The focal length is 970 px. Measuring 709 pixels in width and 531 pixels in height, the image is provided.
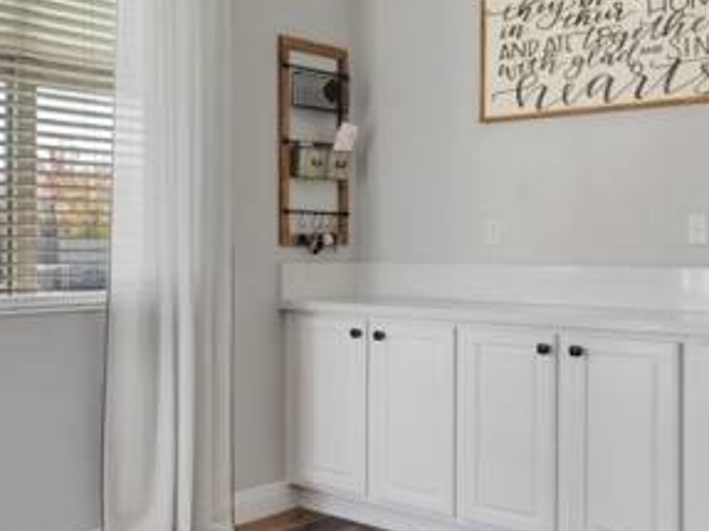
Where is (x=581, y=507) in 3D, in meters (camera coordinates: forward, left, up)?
(3.32, -0.72, -0.78)

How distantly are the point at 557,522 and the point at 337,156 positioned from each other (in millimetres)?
1782

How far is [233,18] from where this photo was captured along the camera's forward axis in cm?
382

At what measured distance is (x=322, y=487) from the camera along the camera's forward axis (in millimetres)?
4027

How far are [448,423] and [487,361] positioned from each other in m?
0.29

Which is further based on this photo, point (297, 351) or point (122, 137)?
point (297, 351)

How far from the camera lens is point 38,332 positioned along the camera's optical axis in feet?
10.4

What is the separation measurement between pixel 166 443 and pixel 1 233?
3.14ft

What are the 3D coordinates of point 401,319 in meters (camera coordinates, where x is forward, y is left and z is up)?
(3.72, -0.16, -0.20)

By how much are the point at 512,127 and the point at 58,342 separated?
200 cm

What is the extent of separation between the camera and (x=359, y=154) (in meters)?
4.45

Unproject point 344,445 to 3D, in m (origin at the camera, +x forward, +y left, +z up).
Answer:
(3.93, 0.06, -0.71)

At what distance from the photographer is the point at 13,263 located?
3.11 metres

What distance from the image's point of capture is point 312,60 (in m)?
4.23

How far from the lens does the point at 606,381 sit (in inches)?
128

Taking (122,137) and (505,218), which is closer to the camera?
(122,137)

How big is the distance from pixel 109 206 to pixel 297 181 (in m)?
1.03

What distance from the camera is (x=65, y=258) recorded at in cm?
328

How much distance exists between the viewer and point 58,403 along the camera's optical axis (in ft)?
10.6

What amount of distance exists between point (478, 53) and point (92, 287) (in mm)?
1867
